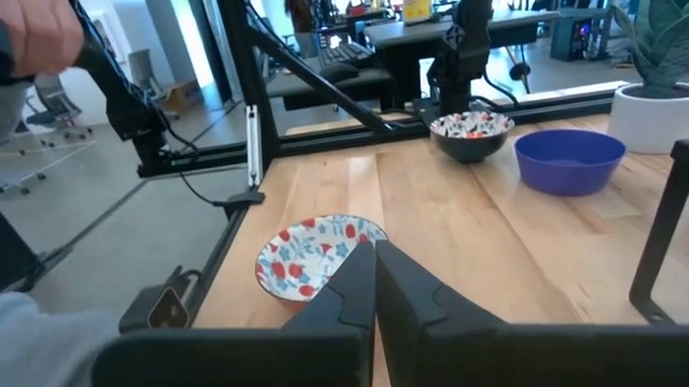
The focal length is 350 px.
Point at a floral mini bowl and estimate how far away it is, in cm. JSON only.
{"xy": [472, 139], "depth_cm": 48.6}
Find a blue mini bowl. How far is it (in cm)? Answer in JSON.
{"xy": [567, 157], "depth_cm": 48.6}
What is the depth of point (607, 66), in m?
3.643
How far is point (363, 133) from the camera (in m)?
0.670
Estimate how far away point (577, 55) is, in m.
4.075
